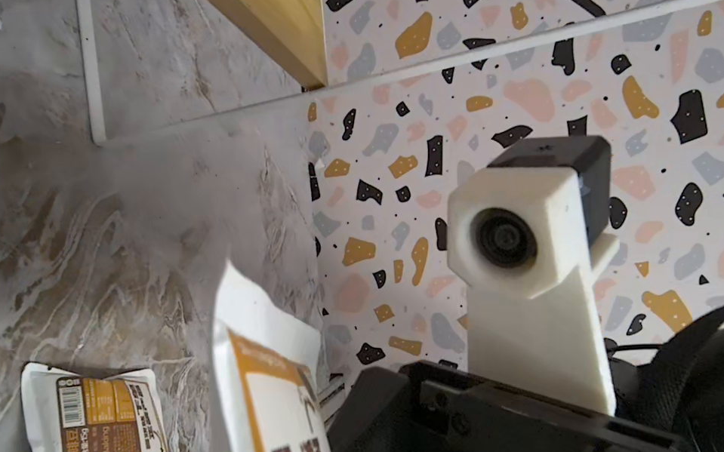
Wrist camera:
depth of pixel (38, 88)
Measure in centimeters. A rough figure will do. approx. 29 centimeters
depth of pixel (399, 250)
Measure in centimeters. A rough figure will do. approx. 77 centimeters
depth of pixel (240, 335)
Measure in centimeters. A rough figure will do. approx. 8 centimeters
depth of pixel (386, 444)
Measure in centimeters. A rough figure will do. approx. 18 centimeters
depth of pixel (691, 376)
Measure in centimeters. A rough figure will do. approx. 22 centimeters
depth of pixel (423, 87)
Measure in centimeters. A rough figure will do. approx. 78 centimeters
